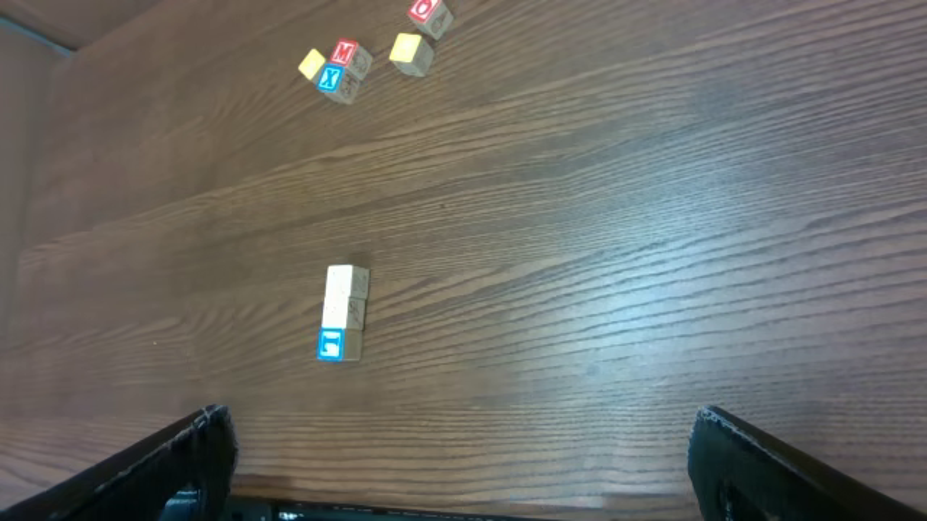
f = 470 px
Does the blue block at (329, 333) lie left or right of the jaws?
Left
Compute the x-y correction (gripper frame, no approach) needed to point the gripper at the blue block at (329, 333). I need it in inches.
Left by 5.0 inches, down by 7.2 inches
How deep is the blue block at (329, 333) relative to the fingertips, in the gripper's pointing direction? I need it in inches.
Approximately 12.1 inches
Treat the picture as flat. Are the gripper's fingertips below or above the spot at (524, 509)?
Above
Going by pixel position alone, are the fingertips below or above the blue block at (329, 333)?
Below
